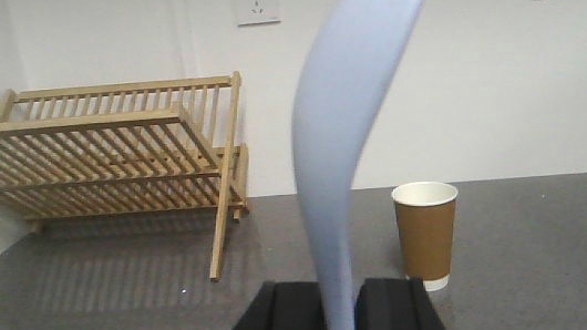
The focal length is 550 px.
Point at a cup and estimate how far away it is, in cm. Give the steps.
Position in the image: (432, 240)
Opposite edges: (398, 233), (452, 238)
Apparent span = √((452 - 398)² + (238 - 233)²) = 54 px
True span ≈ 7.0 cm
Depth = focal length · true span / apparent span = 550 · 7.0 / 54 = 71.3 cm
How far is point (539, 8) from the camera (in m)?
1.053
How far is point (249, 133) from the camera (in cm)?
113.6
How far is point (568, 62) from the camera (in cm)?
108.1
